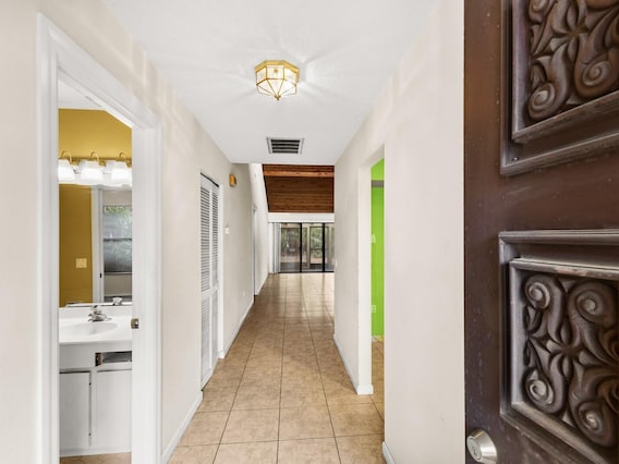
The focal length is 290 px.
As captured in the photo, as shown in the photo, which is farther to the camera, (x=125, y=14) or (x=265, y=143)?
(x=265, y=143)

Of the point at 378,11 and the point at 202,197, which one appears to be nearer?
the point at 378,11

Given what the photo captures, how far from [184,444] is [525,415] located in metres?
2.29

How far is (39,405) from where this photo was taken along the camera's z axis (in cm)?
94

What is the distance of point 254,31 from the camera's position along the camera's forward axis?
1382mm

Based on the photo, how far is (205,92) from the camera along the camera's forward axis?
199 centimetres

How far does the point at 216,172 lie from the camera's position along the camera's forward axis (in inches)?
127

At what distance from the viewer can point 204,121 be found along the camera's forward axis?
8.29 ft

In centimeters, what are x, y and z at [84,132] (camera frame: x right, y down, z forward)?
(-190, -84, 251)

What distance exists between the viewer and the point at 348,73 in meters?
1.74

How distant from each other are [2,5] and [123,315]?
215 centimetres

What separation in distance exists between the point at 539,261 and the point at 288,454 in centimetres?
211

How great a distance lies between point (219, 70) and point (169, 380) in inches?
78.4

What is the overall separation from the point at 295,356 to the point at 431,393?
96.3 inches

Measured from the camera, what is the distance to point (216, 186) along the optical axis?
343 centimetres

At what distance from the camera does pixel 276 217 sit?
36.5 feet

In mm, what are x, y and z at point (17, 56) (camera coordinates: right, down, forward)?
(-857, -519, 879)

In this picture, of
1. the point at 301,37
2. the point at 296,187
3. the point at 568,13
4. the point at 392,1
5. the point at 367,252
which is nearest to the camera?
the point at 568,13

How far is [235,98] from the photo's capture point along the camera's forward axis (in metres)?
2.08

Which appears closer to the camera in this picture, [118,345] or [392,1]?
[392,1]

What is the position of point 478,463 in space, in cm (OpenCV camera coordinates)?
(38, 52, 65)

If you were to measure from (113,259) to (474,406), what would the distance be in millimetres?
2808

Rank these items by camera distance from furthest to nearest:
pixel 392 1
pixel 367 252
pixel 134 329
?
1. pixel 367 252
2. pixel 134 329
3. pixel 392 1
